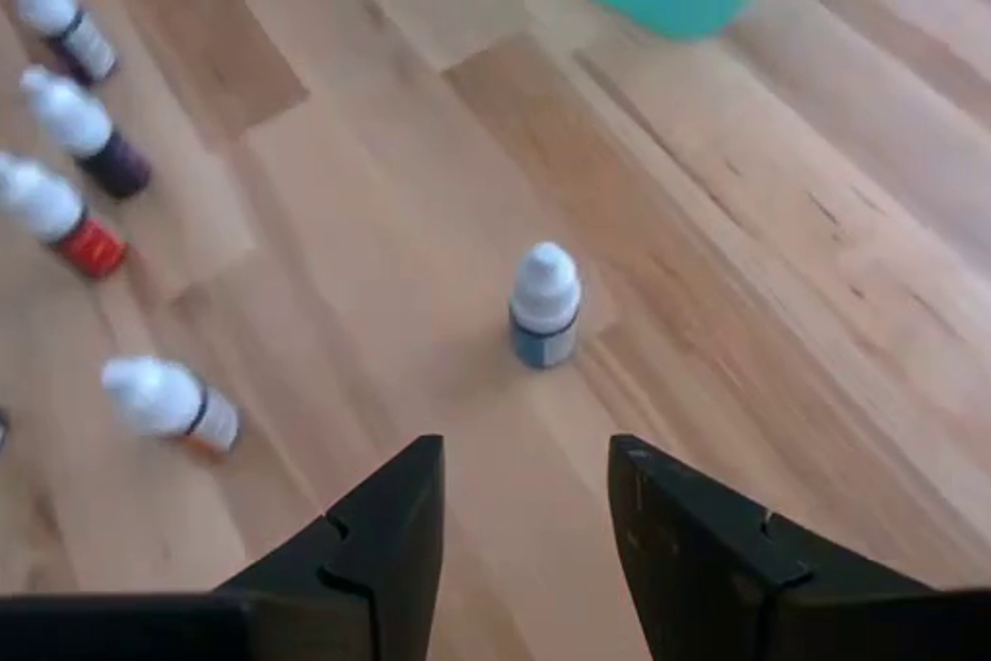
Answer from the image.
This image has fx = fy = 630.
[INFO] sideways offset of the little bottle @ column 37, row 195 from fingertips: left 13 centimetres
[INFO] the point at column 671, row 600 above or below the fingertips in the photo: below
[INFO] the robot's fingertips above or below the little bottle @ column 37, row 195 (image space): below
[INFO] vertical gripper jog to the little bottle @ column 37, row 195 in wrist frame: up 4 centimetres
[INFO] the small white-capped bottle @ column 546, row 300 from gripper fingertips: 5 centimetres
